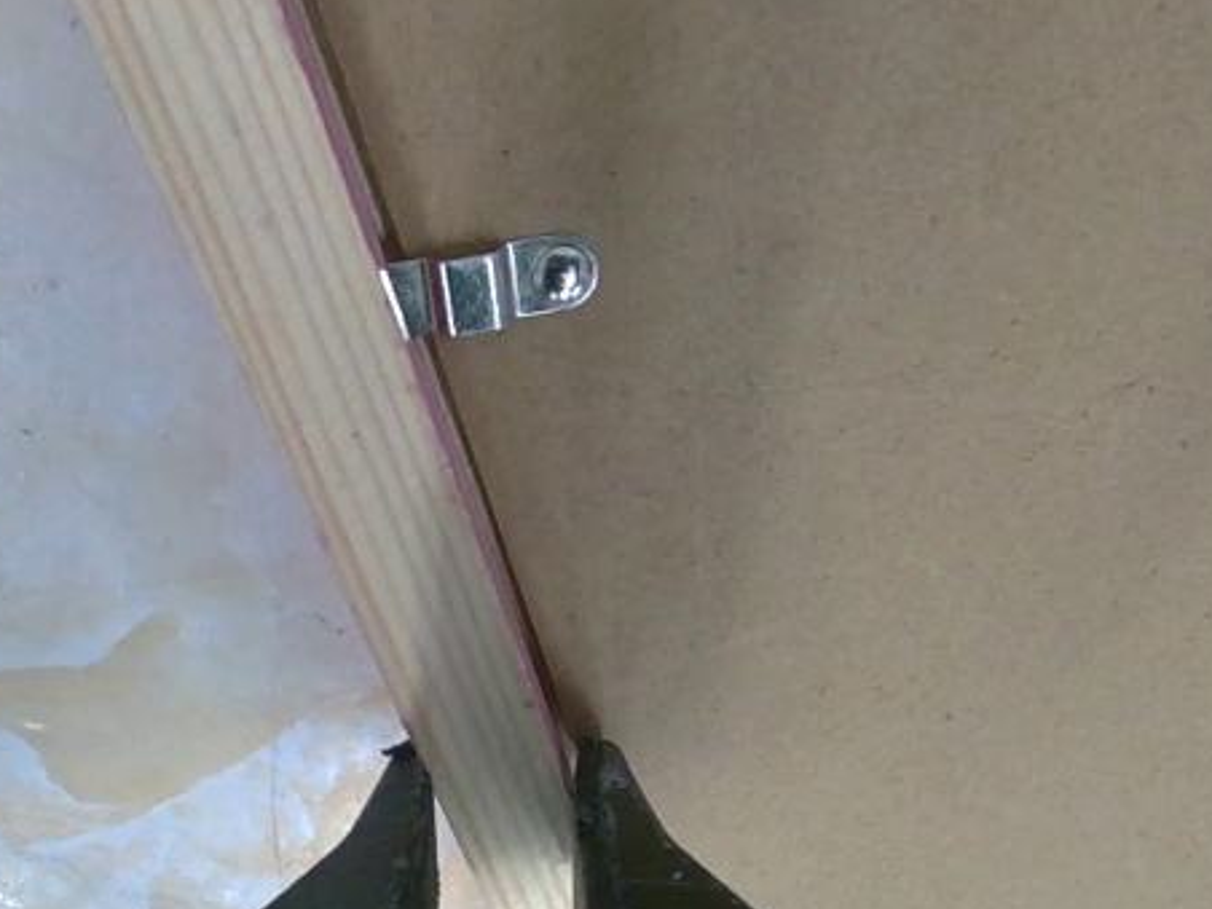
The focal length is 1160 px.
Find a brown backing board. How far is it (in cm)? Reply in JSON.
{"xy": [1052, 454], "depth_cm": 14.0}
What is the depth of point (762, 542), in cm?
14.3
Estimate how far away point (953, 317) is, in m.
0.129
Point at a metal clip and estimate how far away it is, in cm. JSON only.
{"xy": [459, 298], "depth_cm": 12.2}
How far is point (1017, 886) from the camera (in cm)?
18.4
